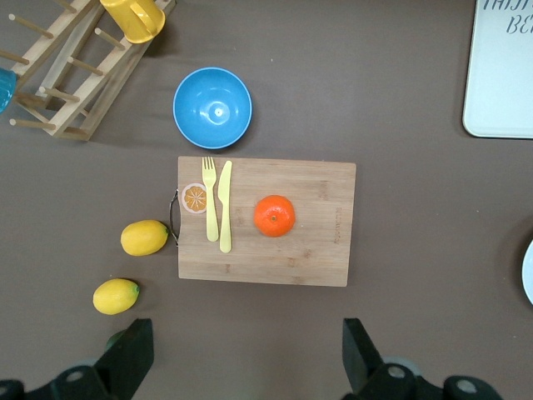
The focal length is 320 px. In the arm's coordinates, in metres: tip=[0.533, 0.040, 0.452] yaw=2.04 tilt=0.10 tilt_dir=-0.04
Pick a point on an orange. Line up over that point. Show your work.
Orange: at (275, 217)
Going straight down, the gripper lands at: (274, 197)
Error right in the image ~ 0.001 m
Error up in the image ~ -0.029 m
Image right, in the arm's axes = (cos(yaw), sin(yaw)) = (cos(2.04), sin(2.04)) = (-0.452, 0.892)
Image up, in the arm's axes = (-sin(yaw), cos(yaw)) = (-0.892, -0.452)
Move = error right * image right + error up * image up = 0.001 * (-0.452, 0.892) + (-0.029) * (-0.892, -0.452) = (0.025, 0.014) m
New position = tip + move = (0.533, 0.040) + (0.025, 0.014) = (0.558, 0.054) m
Length of the move = sqrt(0.025**2 + 0.014**2) = 0.029 m
Lined up before moving (within 0.02 m)? 0.029 >= 0.02, so no
